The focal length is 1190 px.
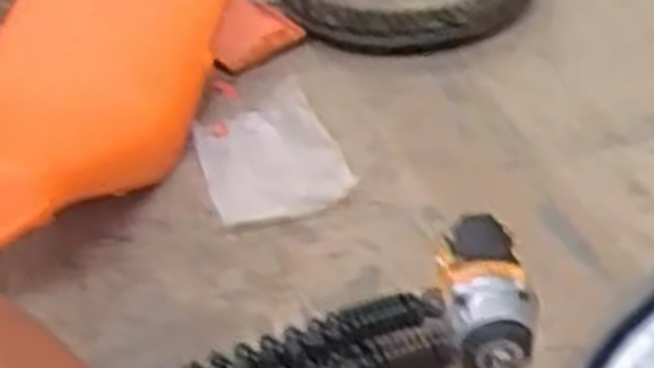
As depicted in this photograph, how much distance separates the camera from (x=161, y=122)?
1.525m

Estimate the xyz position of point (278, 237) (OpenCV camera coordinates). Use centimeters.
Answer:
(-5.2, 5.7, 129.2)

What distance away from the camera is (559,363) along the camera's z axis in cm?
109.3

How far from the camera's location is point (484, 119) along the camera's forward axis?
1.451 meters

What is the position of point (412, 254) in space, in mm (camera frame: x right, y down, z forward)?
(90, 74, 1253)

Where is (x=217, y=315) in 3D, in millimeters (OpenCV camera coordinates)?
(-110, 133, 1209)

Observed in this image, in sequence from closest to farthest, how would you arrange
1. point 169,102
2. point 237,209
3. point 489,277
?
point 489,277 → point 237,209 → point 169,102

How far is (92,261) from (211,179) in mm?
198

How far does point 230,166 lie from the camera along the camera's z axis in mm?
1408

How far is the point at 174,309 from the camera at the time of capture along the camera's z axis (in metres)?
1.219

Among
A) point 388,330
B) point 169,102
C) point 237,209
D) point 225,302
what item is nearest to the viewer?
point 388,330

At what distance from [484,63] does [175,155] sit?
41.7cm

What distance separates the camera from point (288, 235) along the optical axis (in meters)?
1.298

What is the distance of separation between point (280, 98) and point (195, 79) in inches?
4.64

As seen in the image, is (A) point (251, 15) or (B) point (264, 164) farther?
(A) point (251, 15)

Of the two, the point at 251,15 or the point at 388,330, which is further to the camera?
the point at 251,15

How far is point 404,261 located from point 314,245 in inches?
4.22

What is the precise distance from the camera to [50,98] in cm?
155.7

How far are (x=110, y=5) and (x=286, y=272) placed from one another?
532 mm

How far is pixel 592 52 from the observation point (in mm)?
1561

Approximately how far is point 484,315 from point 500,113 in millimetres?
674

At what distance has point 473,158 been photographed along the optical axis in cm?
140.0

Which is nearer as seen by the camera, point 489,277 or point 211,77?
point 489,277
